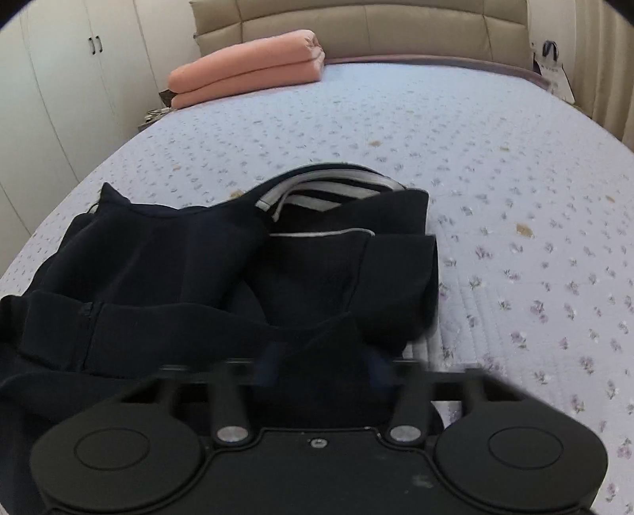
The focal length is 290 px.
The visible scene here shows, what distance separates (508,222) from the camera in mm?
314

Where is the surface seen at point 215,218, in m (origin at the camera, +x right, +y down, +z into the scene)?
(-0.087, -0.050, 0.228)

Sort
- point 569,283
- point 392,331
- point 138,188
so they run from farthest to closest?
1. point 138,188
2. point 569,283
3. point 392,331

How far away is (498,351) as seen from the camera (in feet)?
0.70

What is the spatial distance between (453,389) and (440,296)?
195 millimetres

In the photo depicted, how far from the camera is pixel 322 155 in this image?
0.47 m

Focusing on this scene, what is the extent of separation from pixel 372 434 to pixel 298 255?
0.17 meters

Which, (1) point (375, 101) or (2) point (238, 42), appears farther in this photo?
(2) point (238, 42)

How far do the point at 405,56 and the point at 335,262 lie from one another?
1.50m

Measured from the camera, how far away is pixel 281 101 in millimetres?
756

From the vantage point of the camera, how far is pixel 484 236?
0.30 meters

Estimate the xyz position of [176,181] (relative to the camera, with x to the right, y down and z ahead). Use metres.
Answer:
(-0.270, -0.185, 0.482)

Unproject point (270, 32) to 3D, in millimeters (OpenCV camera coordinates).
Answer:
(-272, -1324, 1139)

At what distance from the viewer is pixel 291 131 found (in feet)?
1.84

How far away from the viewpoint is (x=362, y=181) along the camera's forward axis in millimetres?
319

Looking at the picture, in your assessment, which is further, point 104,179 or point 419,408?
point 104,179

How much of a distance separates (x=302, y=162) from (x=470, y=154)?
11.68 inches

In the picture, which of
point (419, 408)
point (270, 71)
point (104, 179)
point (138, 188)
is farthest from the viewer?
point (270, 71)

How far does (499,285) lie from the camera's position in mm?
257

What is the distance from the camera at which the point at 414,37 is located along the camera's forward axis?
3.537 ft

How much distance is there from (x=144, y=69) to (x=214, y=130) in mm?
1517

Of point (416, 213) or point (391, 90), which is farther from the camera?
point (391, 90)

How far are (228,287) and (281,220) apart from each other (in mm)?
124
